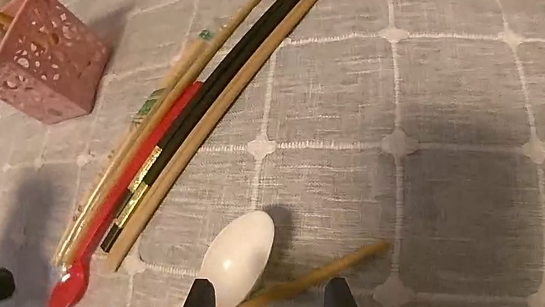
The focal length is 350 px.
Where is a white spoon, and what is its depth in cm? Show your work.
Pixel: (236, 257)
Edges: (209, 245), (262, 272)
Apparent size = √((262 - 209)² + (272 - 245)²) = 59 px
Actual size ≈ 2.6 cm
Depth = focal length · actual size / apparent size = 350 · 2.6 / 59 = 15.4 cm
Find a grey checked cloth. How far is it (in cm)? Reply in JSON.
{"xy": [438, 109], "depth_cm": 15.3}
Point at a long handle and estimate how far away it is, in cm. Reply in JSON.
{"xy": [5, 21], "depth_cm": 19.5}
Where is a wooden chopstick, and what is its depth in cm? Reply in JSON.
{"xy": [145, 208], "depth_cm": 19.3}
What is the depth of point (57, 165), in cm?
24.4
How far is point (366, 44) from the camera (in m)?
0.18
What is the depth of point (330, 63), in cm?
18.1
